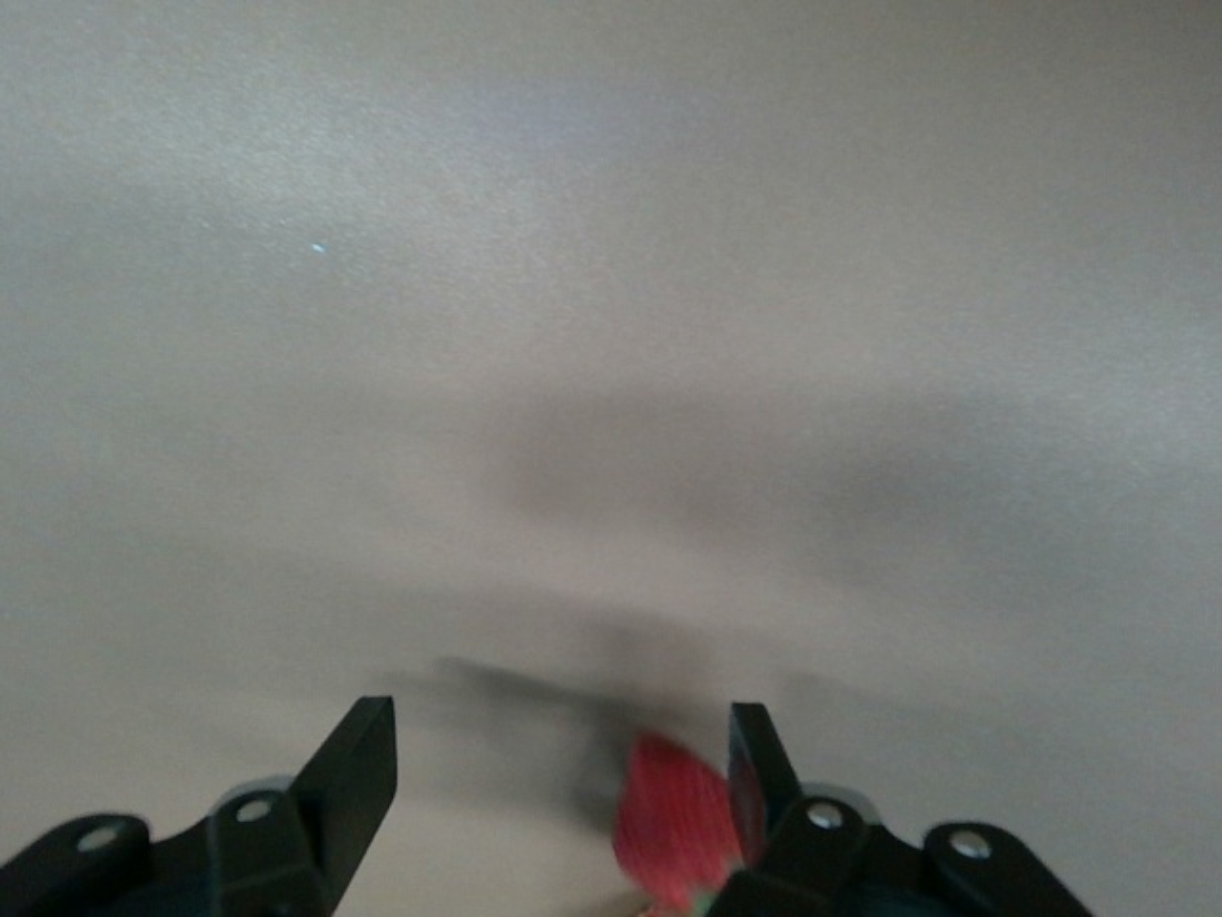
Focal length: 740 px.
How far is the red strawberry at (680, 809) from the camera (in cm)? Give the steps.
Physical span ≈ 3.2 cm
Endpoints: (629, 875), (712, 770)
Span in pixels = √((712 − 629)² + (875 − 770)²) = 134 px
Depth = focal length × physical span / span in pixels = 740 × 3.2 / 134 = 17.7 cm
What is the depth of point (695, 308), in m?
0.162
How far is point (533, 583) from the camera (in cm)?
17.5
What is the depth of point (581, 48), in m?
0.152
